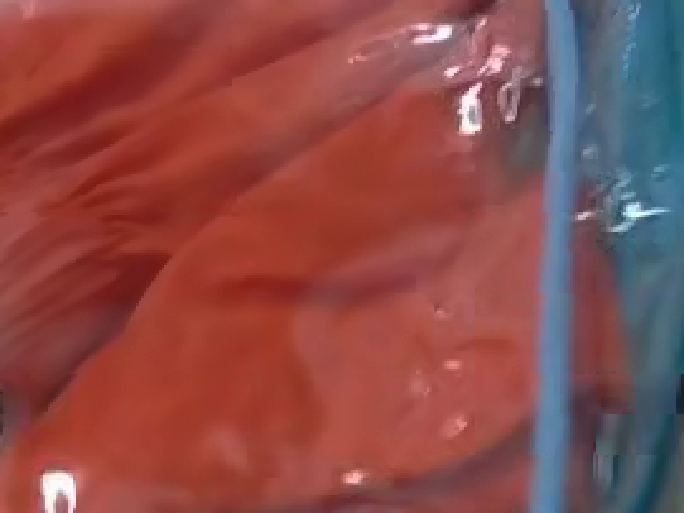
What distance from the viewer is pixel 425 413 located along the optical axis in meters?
0.115

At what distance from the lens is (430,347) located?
0.395ft

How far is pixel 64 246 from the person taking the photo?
0.152 m

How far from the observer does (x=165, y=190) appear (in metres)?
0.155

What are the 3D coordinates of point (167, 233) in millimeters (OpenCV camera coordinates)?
(-27, -3, 152)

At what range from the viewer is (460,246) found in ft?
0.438

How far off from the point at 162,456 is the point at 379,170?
5.2 cm

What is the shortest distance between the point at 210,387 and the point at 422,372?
27mm

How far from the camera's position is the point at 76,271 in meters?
0.149

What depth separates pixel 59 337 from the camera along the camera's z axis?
0.145 metres

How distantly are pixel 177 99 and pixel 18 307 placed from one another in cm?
4.7

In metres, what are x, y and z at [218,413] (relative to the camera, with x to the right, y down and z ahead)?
(-0.016, 0.020, 0.123)

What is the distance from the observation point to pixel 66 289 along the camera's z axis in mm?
148

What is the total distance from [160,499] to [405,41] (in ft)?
0.275

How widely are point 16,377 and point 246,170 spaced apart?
47 mm

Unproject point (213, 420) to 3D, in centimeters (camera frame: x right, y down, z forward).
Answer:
(-1.6, 2.1, 12.2)

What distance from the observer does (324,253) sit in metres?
0.135
